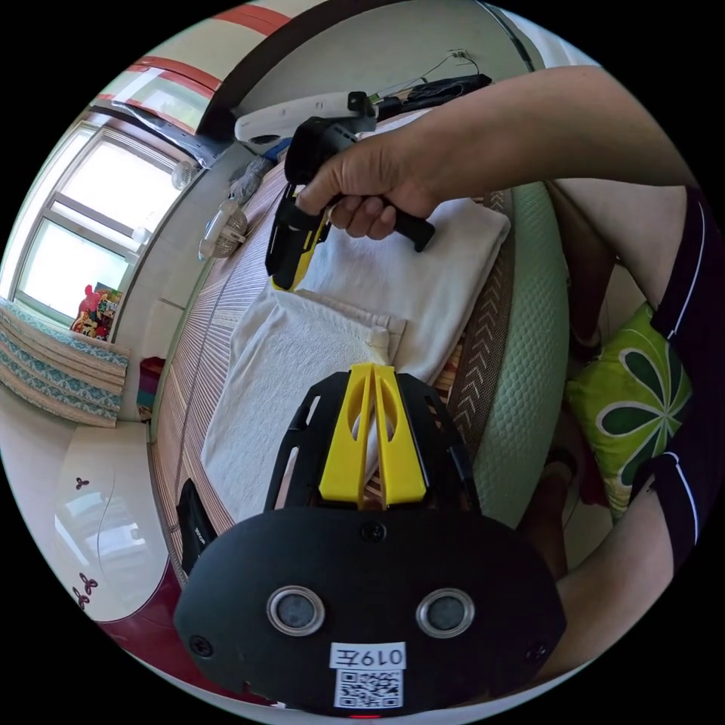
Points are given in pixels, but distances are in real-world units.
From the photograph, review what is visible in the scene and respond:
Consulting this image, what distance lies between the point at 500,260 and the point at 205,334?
1034 mm

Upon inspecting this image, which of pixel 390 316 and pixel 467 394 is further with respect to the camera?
pixel 390 316

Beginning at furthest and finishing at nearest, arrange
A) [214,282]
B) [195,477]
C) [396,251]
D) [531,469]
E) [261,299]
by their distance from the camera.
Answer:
[214,282] → [195,477] → [261,299] → [396,251] → [531,469]

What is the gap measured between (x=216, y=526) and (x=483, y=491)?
2.288 feet

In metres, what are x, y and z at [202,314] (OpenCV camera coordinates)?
(-0.904, -0.284, 0.932)

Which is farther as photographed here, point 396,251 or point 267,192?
point 267,192

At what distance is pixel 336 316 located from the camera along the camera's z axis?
0.884 ft

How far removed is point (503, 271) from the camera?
227mm

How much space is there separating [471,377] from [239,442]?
367mm

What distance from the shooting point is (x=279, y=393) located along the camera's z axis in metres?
0.297

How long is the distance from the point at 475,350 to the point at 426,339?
60 mm

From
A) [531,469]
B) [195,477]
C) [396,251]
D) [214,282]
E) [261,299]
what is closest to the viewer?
[531,469]

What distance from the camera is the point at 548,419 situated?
0.663 ft

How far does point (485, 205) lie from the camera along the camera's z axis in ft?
0.816

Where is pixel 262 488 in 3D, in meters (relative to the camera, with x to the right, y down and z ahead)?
(-0.154, 0.180, 0.259)

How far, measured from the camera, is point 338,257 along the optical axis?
13.69 inches

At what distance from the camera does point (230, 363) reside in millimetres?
412

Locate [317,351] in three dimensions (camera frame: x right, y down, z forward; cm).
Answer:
(-6.6, -2.0, 27.8)

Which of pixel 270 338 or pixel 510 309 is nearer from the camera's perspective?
pixel 510 309

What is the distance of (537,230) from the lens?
0.706 ft

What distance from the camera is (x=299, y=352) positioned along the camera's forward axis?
0.294 meters

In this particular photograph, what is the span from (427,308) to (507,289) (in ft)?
0.359

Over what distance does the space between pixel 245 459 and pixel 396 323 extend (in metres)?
0.314
